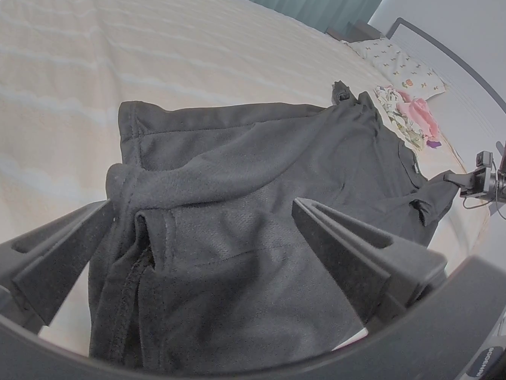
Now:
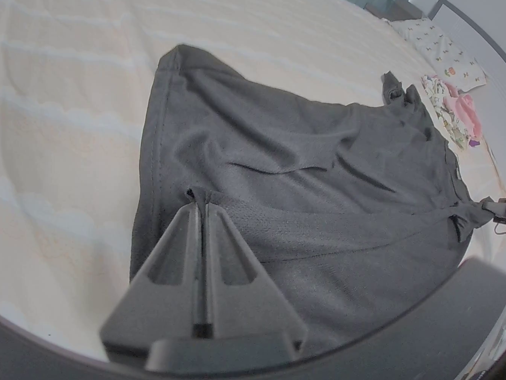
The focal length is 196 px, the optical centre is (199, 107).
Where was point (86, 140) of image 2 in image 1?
[53, 118]
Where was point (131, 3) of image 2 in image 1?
[100, 20]
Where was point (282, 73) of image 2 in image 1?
[226, 79]
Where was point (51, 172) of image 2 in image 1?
[21, 141]
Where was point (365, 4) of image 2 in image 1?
[326, 28]
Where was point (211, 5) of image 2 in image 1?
[171, 24]
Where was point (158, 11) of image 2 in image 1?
[123, 28]
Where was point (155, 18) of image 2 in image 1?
[120, 33]
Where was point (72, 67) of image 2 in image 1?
[46, 66]
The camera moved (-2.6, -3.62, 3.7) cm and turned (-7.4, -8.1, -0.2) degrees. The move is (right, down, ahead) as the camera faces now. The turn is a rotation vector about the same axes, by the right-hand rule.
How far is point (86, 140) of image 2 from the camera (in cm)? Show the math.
In image 1: (53, 118)
Lens distortion: too large to triangulate
Depth by eye ≈ 13.6 cm
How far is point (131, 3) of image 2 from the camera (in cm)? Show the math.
In image 1: (100, 20)
Lens distortion: too large to triangulate
Depth by eye ≈ 27.5 cm
